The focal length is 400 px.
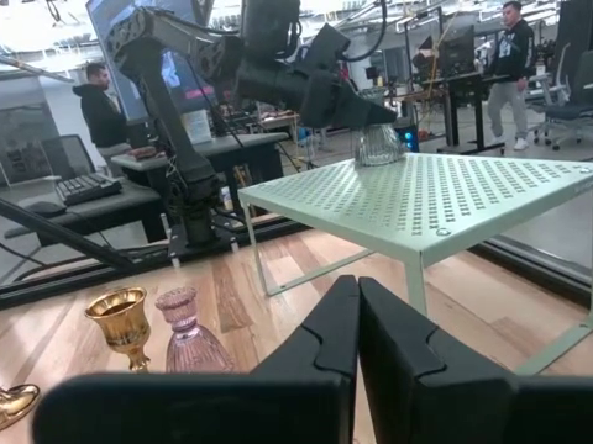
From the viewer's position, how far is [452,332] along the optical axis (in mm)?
392

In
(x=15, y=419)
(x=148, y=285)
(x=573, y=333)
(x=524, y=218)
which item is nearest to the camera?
(x=524, y=218)

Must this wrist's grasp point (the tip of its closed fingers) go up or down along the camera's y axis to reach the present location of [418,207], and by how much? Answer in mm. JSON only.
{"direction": "up", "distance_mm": 31}

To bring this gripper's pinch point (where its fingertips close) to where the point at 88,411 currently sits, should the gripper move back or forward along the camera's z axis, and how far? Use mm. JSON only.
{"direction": "back", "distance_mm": 72}

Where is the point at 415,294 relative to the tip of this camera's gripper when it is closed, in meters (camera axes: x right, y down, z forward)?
(0.057, 0.026, 0.137)

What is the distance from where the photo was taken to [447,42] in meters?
3.994

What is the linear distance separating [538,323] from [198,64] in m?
0.524

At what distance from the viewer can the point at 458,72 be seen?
159.04 inches

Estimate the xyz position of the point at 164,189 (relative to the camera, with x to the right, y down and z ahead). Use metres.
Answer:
(-0.234, -0.058, 0.732)

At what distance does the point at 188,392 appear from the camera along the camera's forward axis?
35 millimetres

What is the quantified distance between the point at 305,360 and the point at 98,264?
0.785 metres

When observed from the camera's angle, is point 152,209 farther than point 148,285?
Yes

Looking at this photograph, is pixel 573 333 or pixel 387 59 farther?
pixel 387 59

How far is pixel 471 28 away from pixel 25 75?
14.362 feet

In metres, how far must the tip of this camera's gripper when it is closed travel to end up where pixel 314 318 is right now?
0.034

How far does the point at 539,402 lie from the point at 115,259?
2.474ft

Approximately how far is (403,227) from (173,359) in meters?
0.257

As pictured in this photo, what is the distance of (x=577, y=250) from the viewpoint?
7.508 feet

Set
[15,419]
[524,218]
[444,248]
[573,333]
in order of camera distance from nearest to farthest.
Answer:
[444,248] → [524,218] → [573,333] → [15,419]

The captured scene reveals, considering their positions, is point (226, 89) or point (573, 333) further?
point (226, 89)

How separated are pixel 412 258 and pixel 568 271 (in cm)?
29.3

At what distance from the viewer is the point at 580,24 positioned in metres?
4.447

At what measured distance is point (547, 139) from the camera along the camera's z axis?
4.762 m

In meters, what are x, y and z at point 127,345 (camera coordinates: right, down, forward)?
(-0.095, 0.071, 0.232)

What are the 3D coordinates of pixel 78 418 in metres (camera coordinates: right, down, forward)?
(-0.019, 0.018, 0.036)

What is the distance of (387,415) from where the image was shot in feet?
0.239

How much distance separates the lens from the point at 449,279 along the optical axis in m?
0.493
